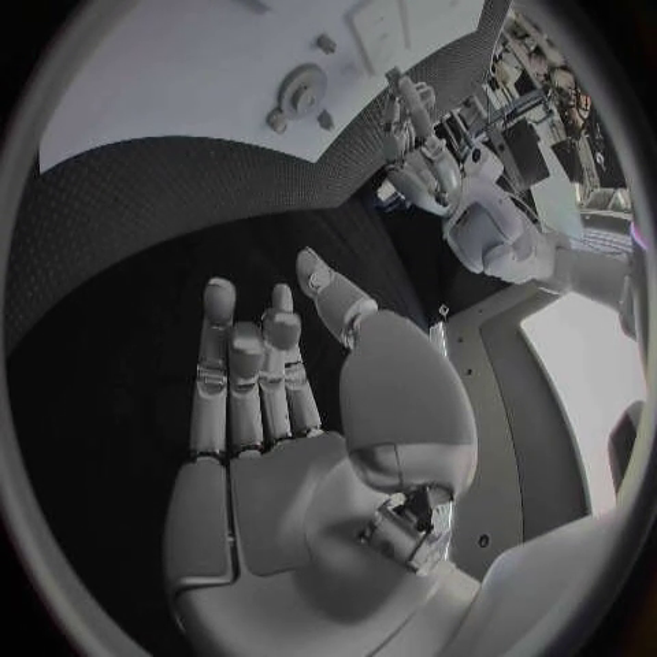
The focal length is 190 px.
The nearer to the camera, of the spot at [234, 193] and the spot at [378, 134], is the spot at [234, 193].
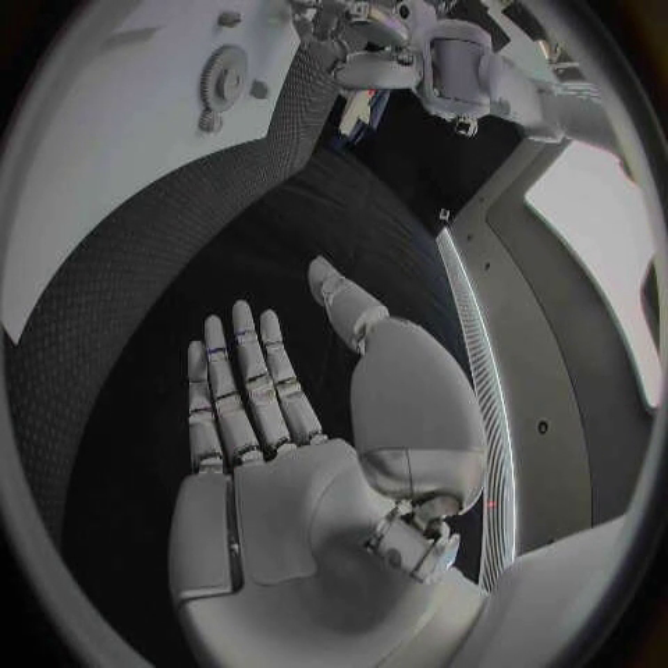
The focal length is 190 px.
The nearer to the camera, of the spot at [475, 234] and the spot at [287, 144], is the spot at [287, 144].
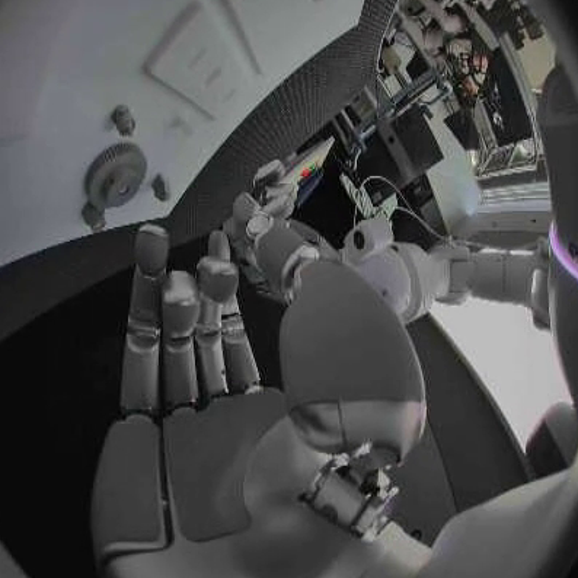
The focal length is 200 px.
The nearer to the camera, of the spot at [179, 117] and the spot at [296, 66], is the spot at [179, 117].
